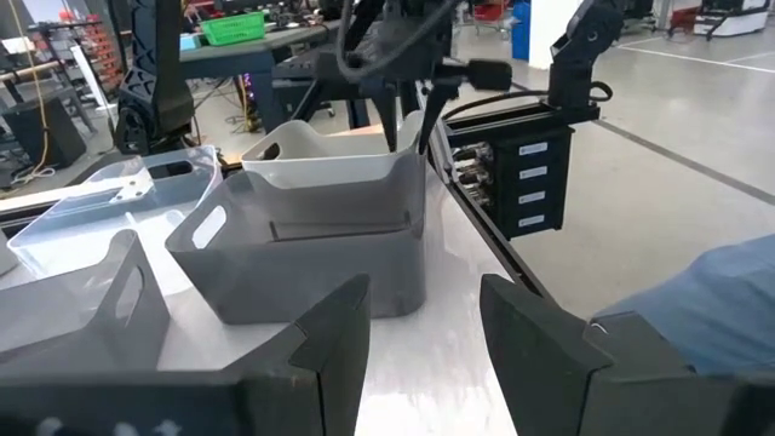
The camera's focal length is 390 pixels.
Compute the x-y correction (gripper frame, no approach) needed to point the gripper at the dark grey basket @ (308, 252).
left by 68 mm, down by 58 mm

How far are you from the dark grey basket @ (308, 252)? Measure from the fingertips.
around 177 mm

